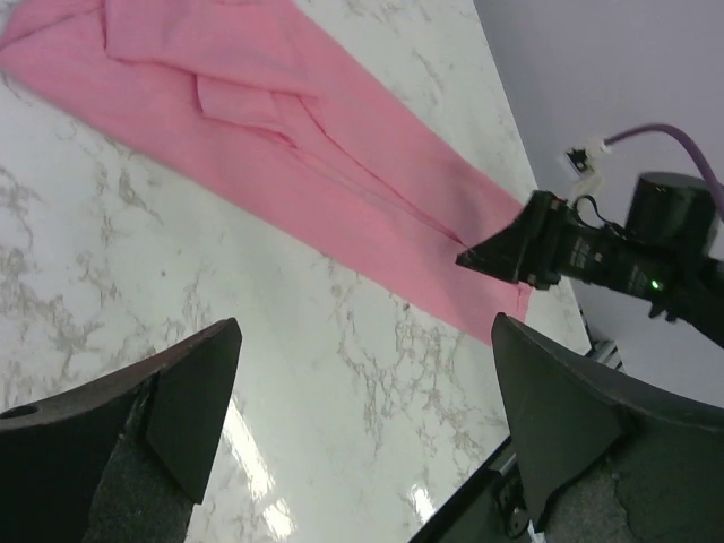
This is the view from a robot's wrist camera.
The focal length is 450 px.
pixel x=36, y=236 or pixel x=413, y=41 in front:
Pixel x=36, y=236.
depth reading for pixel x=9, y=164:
0.317 m.
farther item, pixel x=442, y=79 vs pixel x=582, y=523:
Pixel x=442, y=79.
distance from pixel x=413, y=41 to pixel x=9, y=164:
0.486 m.
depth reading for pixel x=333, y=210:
0.478 m.
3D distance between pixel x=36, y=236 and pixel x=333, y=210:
0.261 m.
